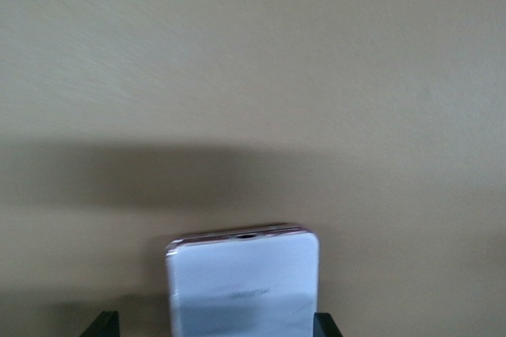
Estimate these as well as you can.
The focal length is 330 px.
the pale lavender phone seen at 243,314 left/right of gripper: Right
